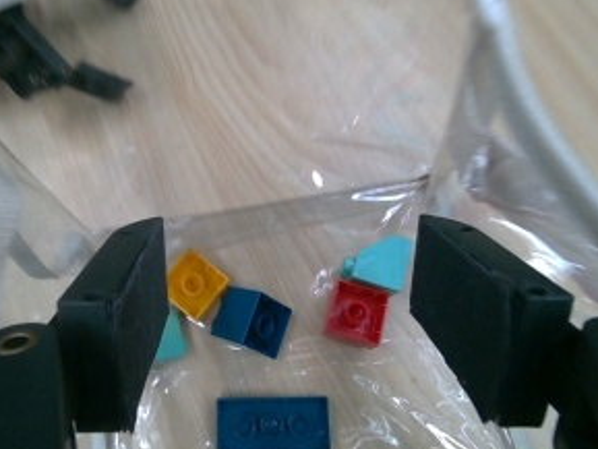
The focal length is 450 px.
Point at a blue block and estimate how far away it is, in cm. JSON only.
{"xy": [270, 427], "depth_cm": 25.6}
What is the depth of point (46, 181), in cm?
30.8
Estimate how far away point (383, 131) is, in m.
0.32
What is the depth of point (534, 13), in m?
0.34
